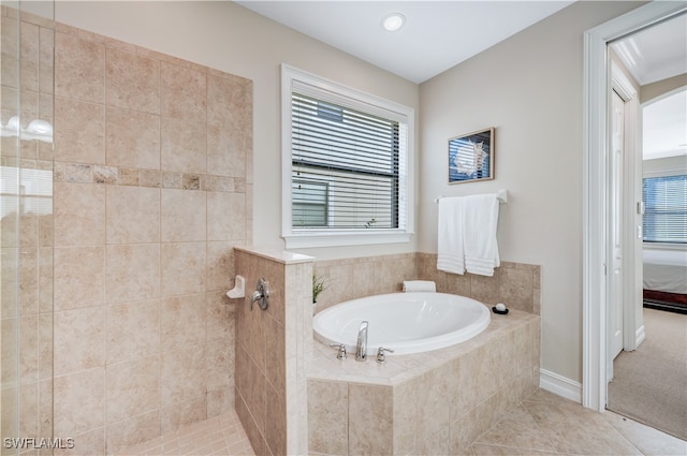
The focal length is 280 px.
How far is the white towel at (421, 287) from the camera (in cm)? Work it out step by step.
Endpoints: (402, 286), (436, 286)
True size ≈ 30.1 cm
Size in pixels = 436 - 402 = 34 px
Distance = focal length * true size / size in pixels = 280 * 30.1 / 34 = 247.9 cm
